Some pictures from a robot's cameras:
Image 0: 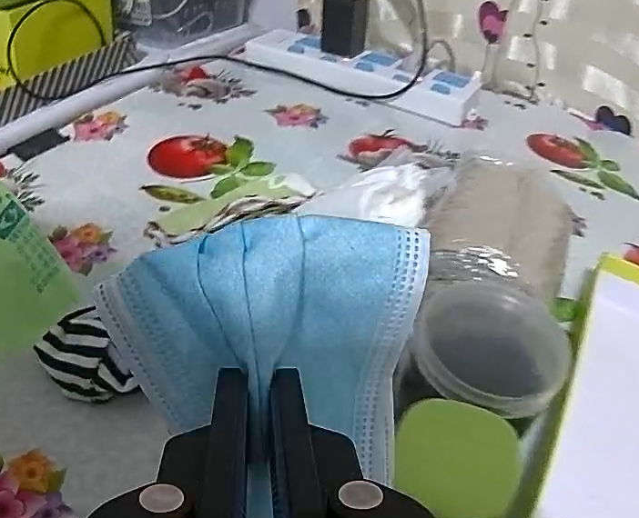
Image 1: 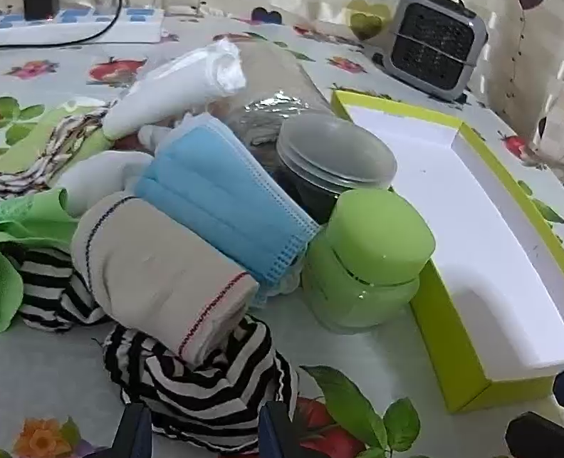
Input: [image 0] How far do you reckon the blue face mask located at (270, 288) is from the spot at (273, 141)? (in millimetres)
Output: 352
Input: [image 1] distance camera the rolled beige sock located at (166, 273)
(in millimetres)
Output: 160
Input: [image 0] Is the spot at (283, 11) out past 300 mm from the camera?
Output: yes
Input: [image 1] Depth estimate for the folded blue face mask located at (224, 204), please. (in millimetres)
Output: 204
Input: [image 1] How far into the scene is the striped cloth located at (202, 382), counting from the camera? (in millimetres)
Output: 158
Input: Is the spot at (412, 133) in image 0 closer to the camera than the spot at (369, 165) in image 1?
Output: no
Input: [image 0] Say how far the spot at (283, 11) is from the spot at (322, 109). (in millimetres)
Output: 289
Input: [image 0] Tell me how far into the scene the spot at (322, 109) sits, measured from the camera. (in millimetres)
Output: 527
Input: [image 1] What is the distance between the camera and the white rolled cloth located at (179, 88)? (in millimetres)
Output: 238
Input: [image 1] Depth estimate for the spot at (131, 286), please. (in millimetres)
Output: 159
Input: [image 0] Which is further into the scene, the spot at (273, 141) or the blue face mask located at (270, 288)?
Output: spot at (273, 141)
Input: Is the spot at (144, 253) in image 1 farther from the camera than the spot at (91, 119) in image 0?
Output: no
